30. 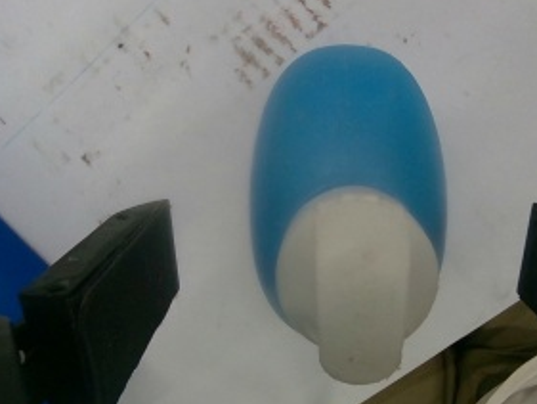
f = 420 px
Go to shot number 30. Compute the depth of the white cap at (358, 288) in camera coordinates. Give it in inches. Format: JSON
{"result_in": 2.8}
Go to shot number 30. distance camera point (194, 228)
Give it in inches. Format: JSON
{"result_in": 11.0}
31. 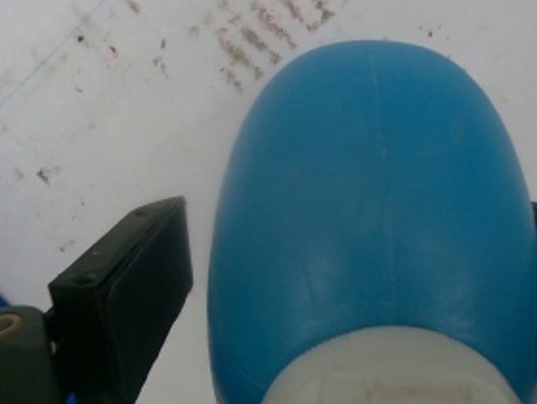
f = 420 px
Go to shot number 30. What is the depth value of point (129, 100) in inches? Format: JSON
{"result_in": 10.3}
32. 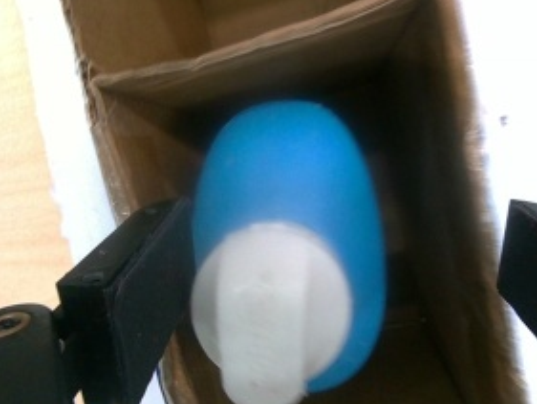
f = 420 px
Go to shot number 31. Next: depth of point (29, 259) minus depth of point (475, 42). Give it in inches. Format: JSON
{"result_in": 2.3}
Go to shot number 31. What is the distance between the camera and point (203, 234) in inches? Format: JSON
{"result_in": 9.0}
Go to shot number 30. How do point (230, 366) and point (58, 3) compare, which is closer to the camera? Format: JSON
{"result": "point (58, 3)"}
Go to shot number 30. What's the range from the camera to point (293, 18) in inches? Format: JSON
{"result_in": 9.3}
